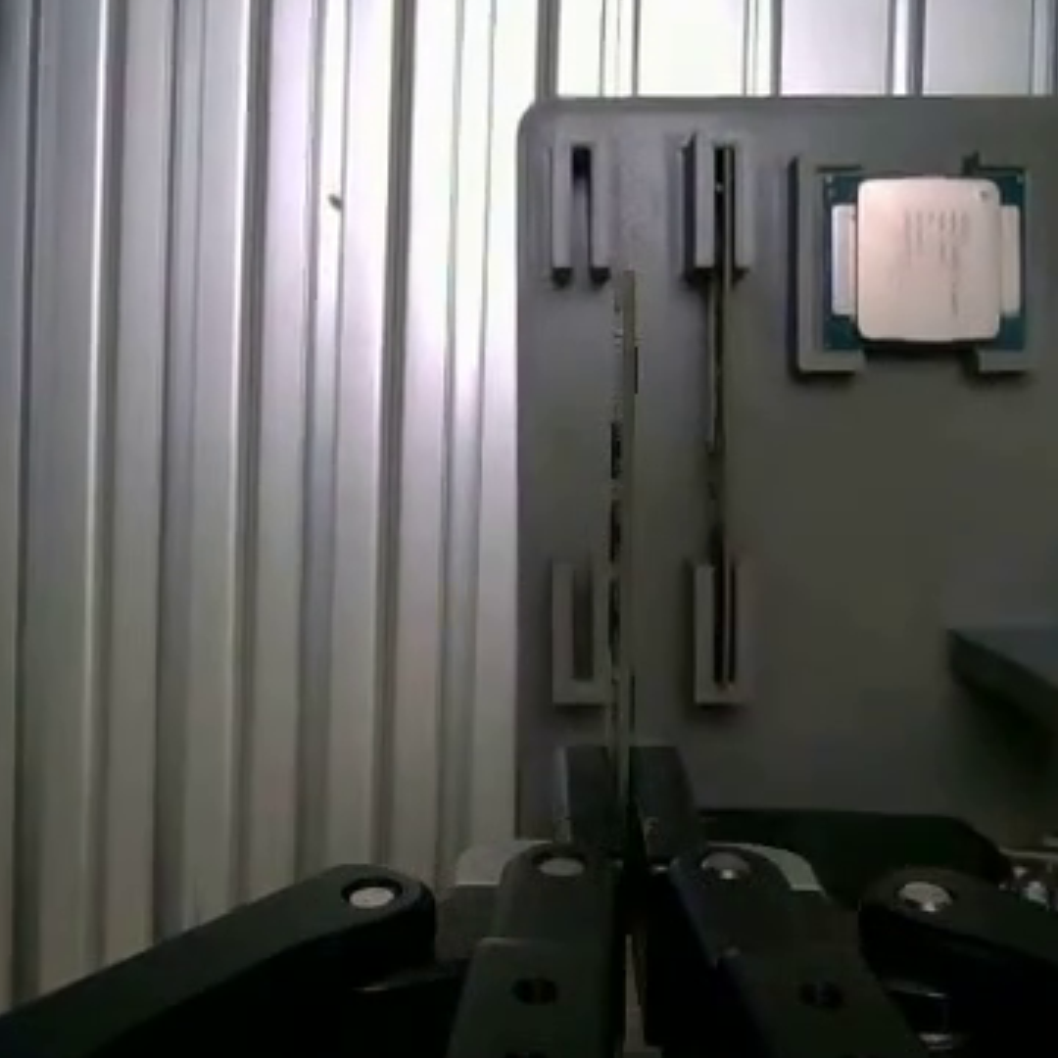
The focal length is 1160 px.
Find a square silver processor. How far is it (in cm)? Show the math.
Pixel: (924, 271)
Edge pixels: (836, 260), (1018, 260)
Size in the image = 1018 − 836 = 182 px
True size ≈ 4.8 cm
Distance from the camera = focal length × true size / size in the image = 1160 × 4.8 / 182 = 30.6 cm
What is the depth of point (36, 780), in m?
0.33
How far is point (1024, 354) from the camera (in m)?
0.30
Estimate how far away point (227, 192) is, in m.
0.32
